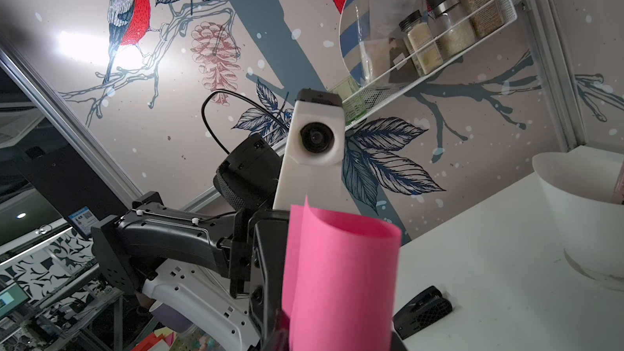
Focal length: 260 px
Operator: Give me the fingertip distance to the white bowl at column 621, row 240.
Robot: About 397 mm
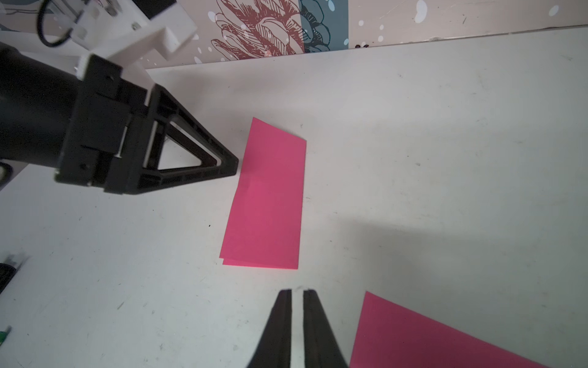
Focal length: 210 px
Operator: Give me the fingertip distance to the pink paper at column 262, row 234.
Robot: About 110 mm
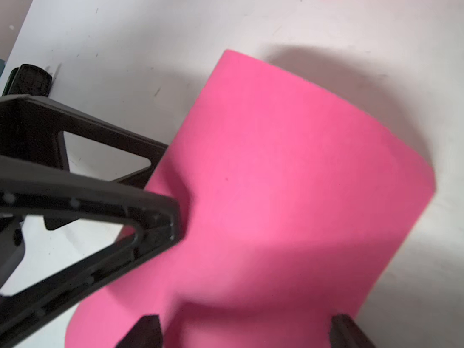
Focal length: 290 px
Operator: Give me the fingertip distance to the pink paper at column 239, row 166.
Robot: About 51 mm
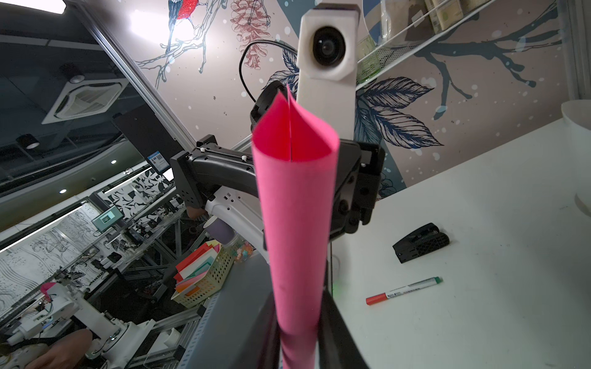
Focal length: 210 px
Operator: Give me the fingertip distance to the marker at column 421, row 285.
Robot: About 397 mm
